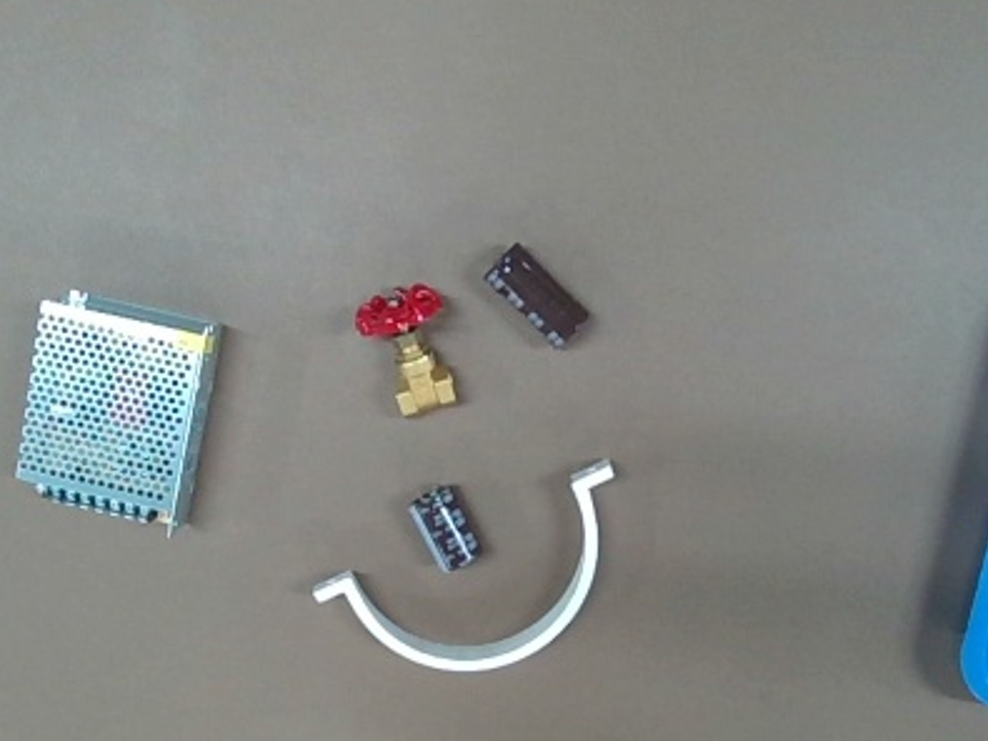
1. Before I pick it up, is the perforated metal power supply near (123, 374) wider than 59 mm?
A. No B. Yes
B
